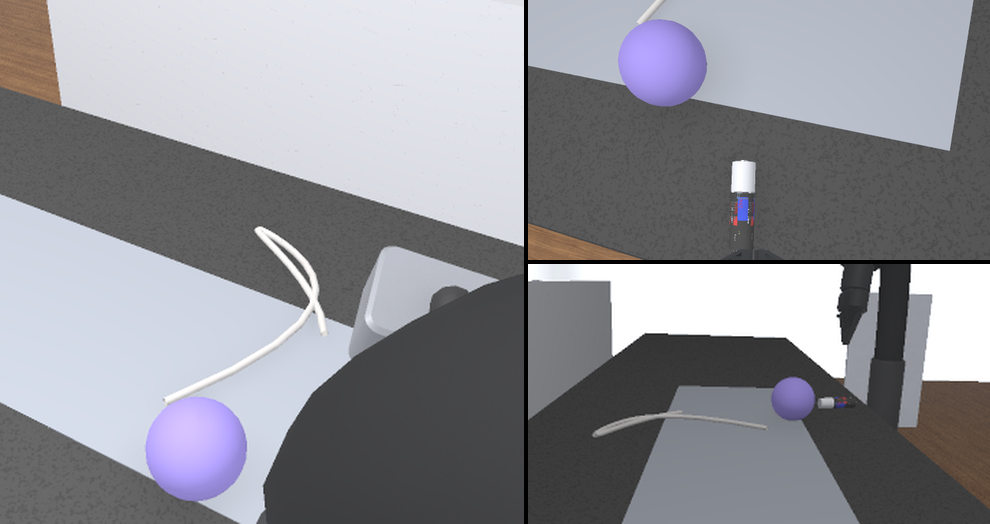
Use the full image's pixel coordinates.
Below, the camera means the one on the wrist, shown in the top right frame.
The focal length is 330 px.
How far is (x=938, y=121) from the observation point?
0.816 ft

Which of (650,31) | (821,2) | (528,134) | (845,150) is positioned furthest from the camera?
(528,134)

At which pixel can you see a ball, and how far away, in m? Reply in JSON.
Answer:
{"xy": [662, 62], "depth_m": 0.230}

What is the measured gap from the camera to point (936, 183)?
0.791 feet

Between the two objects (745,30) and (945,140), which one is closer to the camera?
(945,140)

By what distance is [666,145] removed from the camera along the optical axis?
0.28 meters

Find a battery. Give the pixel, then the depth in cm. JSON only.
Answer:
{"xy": [742, 205], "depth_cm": 24.5}

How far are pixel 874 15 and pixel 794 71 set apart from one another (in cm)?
7.9

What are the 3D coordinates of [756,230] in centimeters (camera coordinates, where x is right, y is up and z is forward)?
(-0.2, -7.8, 25.7)

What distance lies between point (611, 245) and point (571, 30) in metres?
0.21

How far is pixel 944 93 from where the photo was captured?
252 millimetres

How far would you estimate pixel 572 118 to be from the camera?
307 mm

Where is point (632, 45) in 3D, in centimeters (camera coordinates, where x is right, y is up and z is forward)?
(-8.8, 5.9, 23.2)

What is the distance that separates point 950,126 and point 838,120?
0.264 ft

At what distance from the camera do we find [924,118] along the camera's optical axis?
9.88 inches

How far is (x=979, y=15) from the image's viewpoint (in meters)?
0.26

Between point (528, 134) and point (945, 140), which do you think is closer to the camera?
point (945, 140)

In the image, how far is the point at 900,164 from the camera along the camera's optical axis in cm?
24.8
